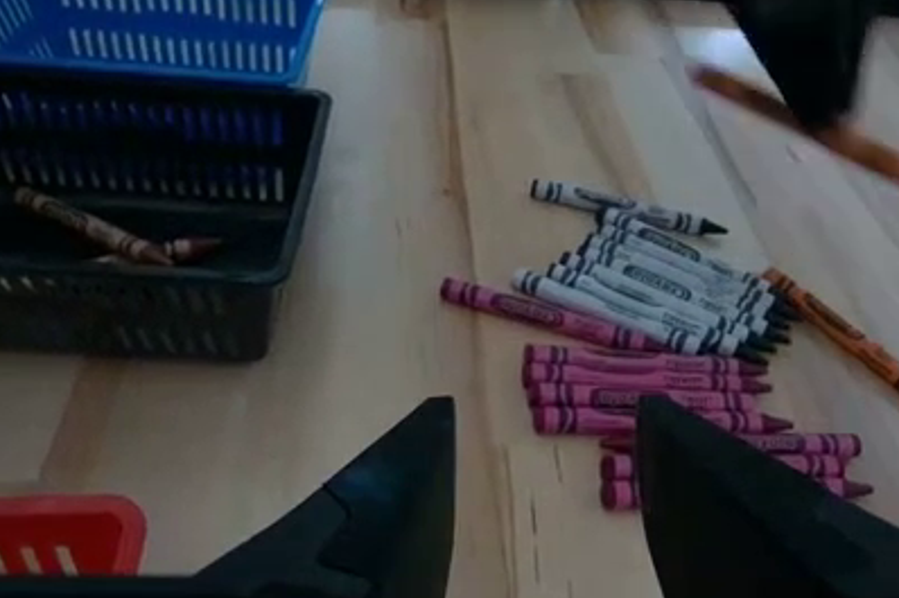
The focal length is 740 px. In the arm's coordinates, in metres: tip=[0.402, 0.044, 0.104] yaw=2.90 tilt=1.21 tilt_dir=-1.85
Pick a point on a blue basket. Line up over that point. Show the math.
Blue basket: at (116, 16)
Spot straight below the gripper: below the image
Gap right in the image ≈ -0.187 m
Gap up in the image ≈ 0.300 m
Image right, in the arm's axes = (cos(yaw), sin(yaw)) = (cos(2.90), sin(2.90)) = (-0.971, 0.239)
Image up, in the arm's axes = (-sin(yaw), cos(yaw)) = (-0.239, -0.971)
Move = gap right × image right + gap up × image up = -0.187 × (-0.971, 0.239) + 0.300 × (-0.239, -0.971) = (0.110, -0.336) m
Target = tip + move = (0.402, 0.044) + (0.110, -0.336) = (0.512, -0.292) m
Length of the move = √(0.110² + (-0.336)²) = 0.354 m
Lined up to begin with (within 0.02 m)? 0.354 ≥ 0.02, so no
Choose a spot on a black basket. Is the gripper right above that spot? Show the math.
Black basket: at (14, 208)
Spot straight below the gripper: below the image
Gap right in the image ≈ -0.186 m
Gap up in the image ≈ 0.174 m
Image right, in the arm's axes = (cos(yaw), sin(yaw)) = (cos(2.90), sin(2.90)) = (-0.971, 0.239)
Image up, in the arm's axes = (-sin(yaw), cos(yaw)) = (-0.239, -0.971)
Move = gap right × image right + gap up × image up = -0.186 × (-0.971, 0.239) + 0.174 × (-0.239, -0.971) = (0.139, -0.213) m
Target = tip + move = (0.402, 0.044) + (0.139, -0.213) = (0.541, -0.169) m
Length of the move = √(0.139² + (-0.213)²) = 0.254 m
Lined up (within 0.02 m)? 0.254 ≥ 0.02, so no
